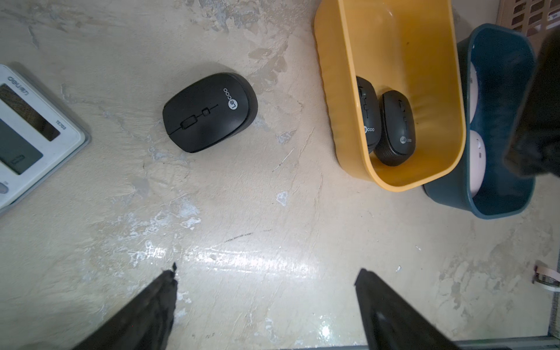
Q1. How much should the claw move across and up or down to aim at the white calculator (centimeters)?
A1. Left by 18.9 cm / up by 3.8 cm

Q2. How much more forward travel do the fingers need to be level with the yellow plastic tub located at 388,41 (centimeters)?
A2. 26.4 cm

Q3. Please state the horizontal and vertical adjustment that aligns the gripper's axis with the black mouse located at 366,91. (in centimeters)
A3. Right by 11.9 cm / up by 5.9 cm

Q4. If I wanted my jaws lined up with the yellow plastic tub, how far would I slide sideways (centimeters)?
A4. Right by 16.6 cm

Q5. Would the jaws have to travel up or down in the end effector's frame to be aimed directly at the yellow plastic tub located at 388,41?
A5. Up

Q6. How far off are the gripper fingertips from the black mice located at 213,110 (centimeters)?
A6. 15.0 cm

